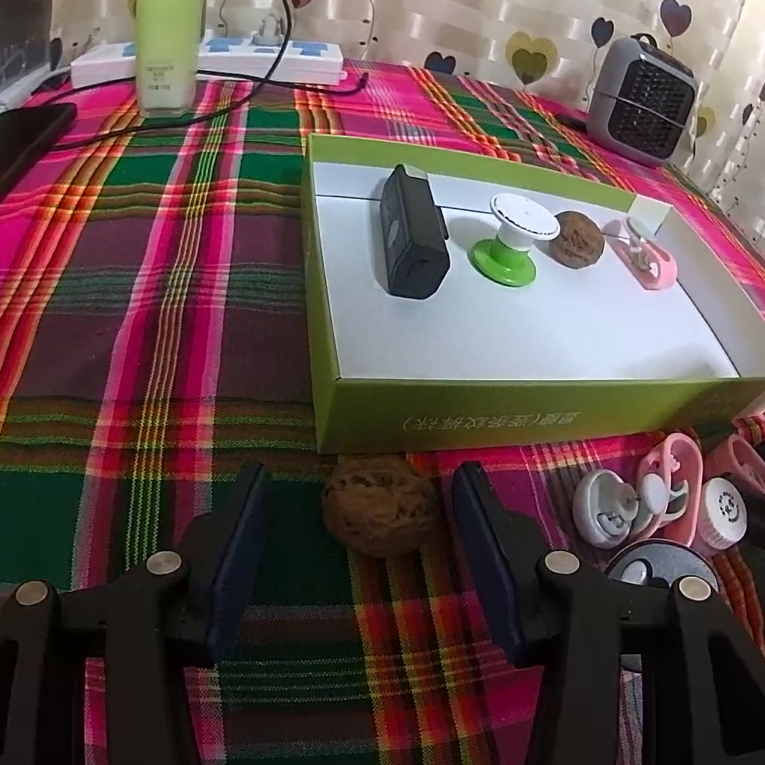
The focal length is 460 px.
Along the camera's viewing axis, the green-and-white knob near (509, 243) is 7.6 in out.
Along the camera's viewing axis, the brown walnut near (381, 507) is 4.2 in out.
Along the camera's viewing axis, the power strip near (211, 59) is 12.8 in out.
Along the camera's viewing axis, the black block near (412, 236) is 6.6 in out.
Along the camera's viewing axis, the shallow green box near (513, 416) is 5.1 in out.
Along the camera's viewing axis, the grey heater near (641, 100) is 14.2 in out.
